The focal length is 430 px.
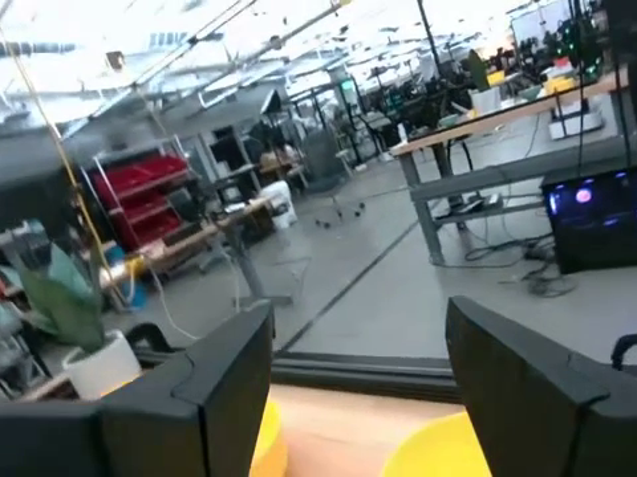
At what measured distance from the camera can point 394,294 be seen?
281.9 cm

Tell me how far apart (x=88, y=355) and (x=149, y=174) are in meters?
4.85

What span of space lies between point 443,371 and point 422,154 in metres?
2.92

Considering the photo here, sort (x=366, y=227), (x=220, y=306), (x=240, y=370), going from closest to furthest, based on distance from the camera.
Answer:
(x=240, y=370)
(x=220, y=306)
(x=366, y=227)

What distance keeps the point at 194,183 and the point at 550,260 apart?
4.19 metres

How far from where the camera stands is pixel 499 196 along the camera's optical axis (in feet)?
9.65

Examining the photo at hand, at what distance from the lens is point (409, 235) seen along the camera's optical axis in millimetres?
3938

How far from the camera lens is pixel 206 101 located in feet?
17.89

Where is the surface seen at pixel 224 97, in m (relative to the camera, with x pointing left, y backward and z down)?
(1.196, -5.455, -1.801)

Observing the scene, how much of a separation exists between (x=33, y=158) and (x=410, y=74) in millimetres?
4370

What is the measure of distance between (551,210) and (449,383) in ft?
7.14

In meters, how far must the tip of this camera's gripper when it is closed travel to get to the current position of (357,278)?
3.27

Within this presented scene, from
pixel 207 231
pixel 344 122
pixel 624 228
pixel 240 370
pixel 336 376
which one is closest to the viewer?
pixel 240 370

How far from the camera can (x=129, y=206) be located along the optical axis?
4.91 meters

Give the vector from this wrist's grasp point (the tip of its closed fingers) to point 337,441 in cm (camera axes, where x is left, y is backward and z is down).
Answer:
(-0.7, -27.3, 16.4)

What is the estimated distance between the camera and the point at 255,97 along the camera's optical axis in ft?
17.92

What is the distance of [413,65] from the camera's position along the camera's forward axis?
5.02m

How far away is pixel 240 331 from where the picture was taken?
0.08m

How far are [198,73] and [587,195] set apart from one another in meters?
4.69

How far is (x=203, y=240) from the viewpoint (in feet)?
10.13

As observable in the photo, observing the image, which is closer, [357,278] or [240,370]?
[240,370]

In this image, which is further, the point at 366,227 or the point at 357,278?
the point at 366,227

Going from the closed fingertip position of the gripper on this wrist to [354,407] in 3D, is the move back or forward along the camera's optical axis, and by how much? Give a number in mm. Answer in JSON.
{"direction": "forward", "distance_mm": 310}

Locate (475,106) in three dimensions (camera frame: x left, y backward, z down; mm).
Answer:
(-917, -2500, -770)

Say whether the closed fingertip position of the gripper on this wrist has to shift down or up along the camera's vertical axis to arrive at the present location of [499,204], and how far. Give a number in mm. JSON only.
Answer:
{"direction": "up", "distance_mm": 244}

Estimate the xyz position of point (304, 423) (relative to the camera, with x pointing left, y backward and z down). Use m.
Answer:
(0.014, -0.423, 0.185)
